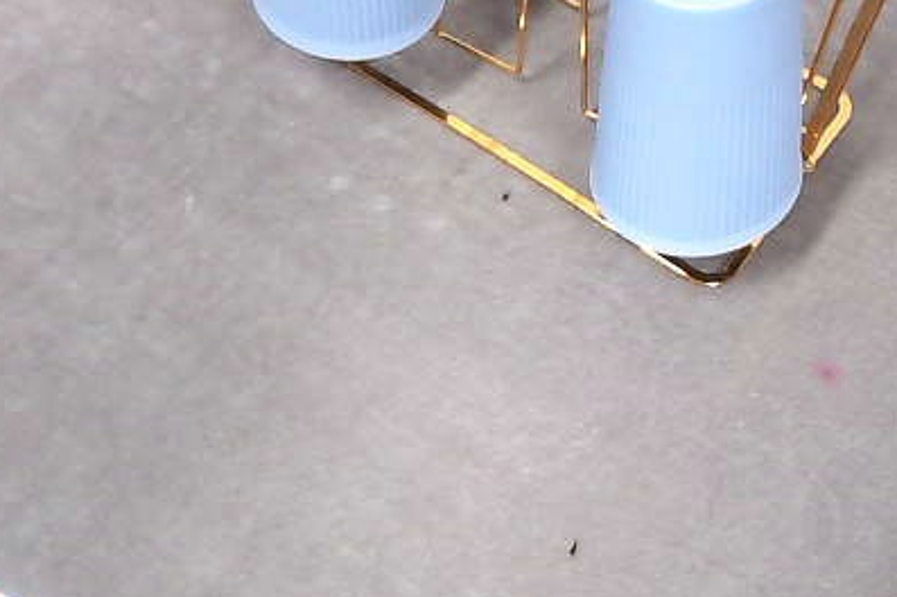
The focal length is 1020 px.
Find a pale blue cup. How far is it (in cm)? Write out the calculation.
Position in the image: (697, 132)
Endpoints: (602, 80), (800, 80)
Size in the image = 800 − 602 = 198 px
True size ≈ 6.6 cm
Distance from the camera = focal length × true size / size in the image = 1020 × 6.6 / 198 = 34.0 cm
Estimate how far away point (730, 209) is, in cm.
37.4
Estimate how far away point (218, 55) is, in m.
0.475
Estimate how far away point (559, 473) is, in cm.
40.4
